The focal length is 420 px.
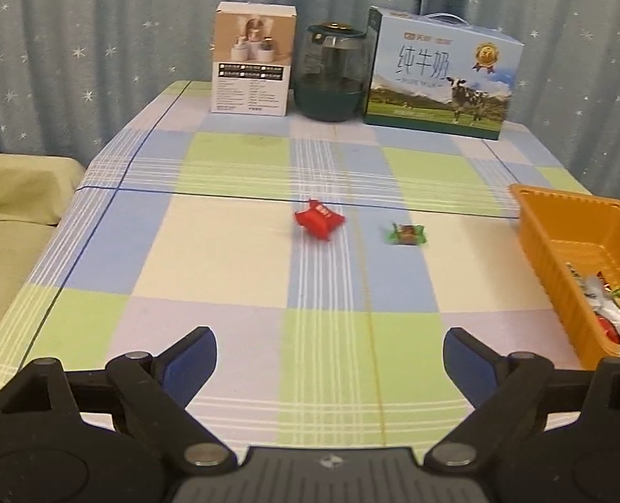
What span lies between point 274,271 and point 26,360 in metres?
0.257

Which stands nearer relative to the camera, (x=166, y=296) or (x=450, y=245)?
(x=166, y=296)

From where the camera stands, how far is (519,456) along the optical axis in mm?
56

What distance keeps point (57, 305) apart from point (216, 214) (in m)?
0.211

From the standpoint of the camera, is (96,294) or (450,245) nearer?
(96,294)

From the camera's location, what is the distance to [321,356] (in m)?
0.349

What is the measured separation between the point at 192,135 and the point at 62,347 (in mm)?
413

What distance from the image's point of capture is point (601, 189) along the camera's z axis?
3.717 feet

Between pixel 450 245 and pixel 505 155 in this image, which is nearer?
pixel 450 245

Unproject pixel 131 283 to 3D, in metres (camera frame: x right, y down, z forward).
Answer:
(-0.174, 0.032, 0.386)

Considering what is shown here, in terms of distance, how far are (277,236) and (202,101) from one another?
0.421m

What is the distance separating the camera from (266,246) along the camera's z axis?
451 millimetres

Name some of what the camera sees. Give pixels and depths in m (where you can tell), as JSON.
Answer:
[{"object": "green-wrapped candy", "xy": [405, 233], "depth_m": 0.474}, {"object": "white product carton", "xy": [254, 60], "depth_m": 0.656}, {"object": "dark green glass jar", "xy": [333, 71]}, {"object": "small red snack packet", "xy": [319, 219], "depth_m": 0.453}]

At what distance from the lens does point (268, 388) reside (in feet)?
1.052

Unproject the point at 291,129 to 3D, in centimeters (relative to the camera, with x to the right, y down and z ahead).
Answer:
(-3.2, -20.3, 68.5)

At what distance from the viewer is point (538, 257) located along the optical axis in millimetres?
437

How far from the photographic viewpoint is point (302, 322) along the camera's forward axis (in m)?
0.376

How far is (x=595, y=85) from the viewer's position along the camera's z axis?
0.856 meters
